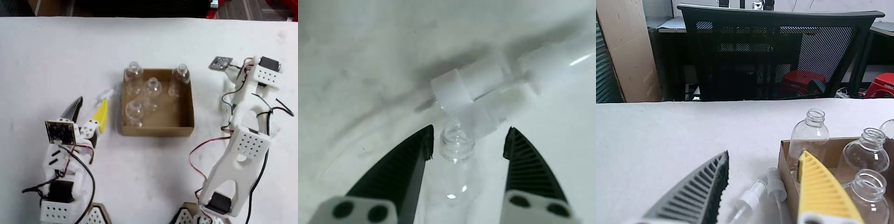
Given 4 in, is the spot at pixel column 364, row 26 nearer the camera than that?
(1) Yes (2) No
Answer: 2
Given 8 in, is the spot at pixel column 304, row 54 nearer the camera than that?
(1) Yes (2) No
Answer: 1
Given 10 in, is the spot at pixel column 523, row 30 nearer the camera than that?
(1) No (2) Yes
Answer: 2
Given 12 in, is the spot at pixel column 363, row 145 nearer the camera than that?
(1) Yes (2) No
Answer: 1
Given 11 in, is the spot at pixel column 473, row 63 nearer the camera than that?
(1) Yes (2) No
Answer: 1
Given 3.5 in, is the spot at pixel column 574, row 181 nearer the camera than that?
(1) Yes (2) No
Answer: 2
Work out how far the spot at pixel column 350, row 51 is from the camera's viewpoint.
(1) 1.9 in (2) 3.3 in (3) 5.5 in
Answer: 3
